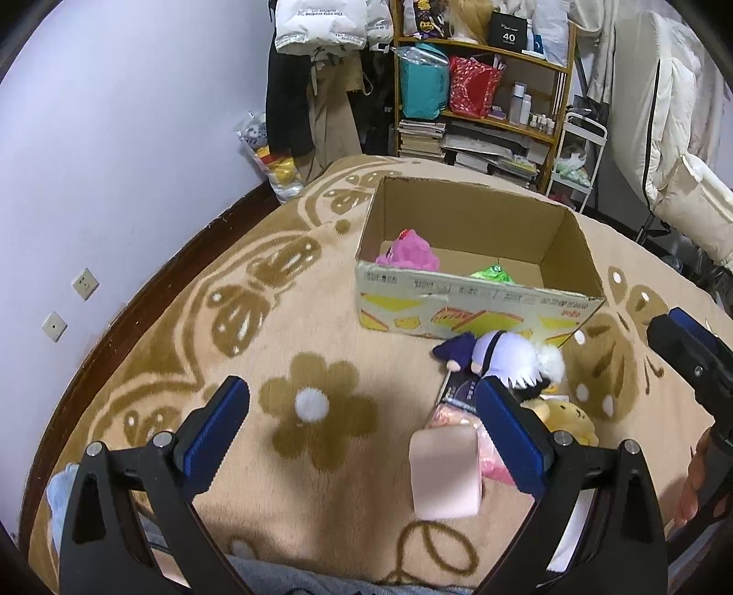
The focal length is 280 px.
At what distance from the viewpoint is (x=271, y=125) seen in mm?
925

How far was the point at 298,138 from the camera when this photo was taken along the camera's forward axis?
99.0cm

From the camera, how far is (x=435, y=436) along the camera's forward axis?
0.615 ft

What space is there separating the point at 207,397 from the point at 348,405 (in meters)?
0.152

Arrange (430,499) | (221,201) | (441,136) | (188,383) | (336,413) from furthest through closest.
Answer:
(221,201) → (441,136) → (188,383) → (336,413) → (430,499)

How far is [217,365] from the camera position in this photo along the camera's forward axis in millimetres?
303

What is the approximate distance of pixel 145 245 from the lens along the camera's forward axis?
0.840 metres

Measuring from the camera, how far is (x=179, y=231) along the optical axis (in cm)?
96.9

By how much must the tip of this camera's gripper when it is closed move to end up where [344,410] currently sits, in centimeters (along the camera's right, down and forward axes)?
(-1.7, 7.2, 12.6)

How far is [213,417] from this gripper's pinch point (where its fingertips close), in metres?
0.072

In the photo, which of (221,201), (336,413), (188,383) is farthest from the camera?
(221,201)

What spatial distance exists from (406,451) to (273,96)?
1167 mm

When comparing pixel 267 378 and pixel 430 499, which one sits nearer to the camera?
pixel 430 499

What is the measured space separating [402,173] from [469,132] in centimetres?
72.0

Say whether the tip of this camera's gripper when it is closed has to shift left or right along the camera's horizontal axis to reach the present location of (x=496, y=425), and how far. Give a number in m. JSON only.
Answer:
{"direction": "right", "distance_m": 0.048}

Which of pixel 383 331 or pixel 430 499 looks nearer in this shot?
pixel 430 499

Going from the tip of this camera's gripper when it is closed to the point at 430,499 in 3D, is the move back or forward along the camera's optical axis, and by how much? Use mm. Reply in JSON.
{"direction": "forward", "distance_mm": 40}

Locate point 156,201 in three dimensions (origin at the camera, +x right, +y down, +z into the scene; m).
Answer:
(-0.776, -0.368, 0.811)

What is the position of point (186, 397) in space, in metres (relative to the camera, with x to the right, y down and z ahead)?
(-0.206, 0.116, 0.270)

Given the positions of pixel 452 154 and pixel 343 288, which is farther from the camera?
pixel 452 154

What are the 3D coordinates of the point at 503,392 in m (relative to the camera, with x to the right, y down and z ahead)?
(0.052, 0.035, 0.092)

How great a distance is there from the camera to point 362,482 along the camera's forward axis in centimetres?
21.1

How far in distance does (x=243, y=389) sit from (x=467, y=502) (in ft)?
0.601

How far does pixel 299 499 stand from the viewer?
0.201 metres

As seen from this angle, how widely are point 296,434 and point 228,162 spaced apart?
3.893ft

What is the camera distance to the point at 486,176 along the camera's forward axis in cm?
55.3

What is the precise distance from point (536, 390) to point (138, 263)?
1223 millimetres
